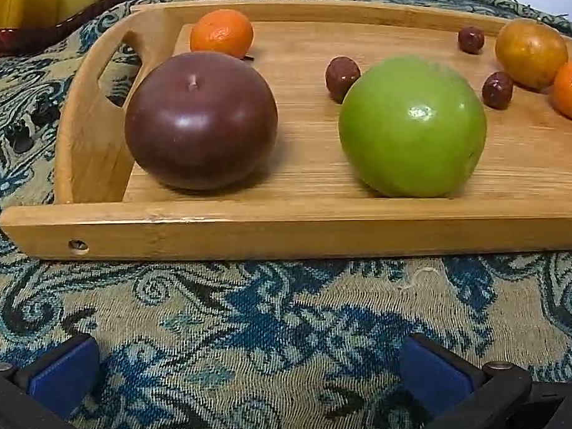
Suppose the dark maroon round apple at <200, 120> leans over sideways onto the green apple at <412, 123>. Which side of the dark maroon round apple at <200, 120> should be propped, left or right, camera's view? -> right
Would a rightward swipe starting at the green apple at <412, 123>, as seen by the camera, head toward the dark maroon round apple at <200, 120>? -> no
